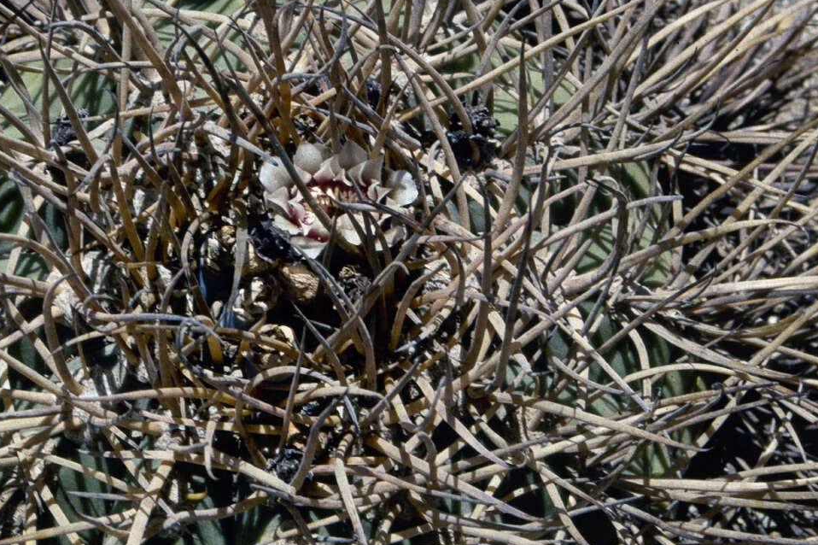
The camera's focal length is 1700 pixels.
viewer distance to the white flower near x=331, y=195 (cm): 39.1
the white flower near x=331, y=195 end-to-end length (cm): 3.4
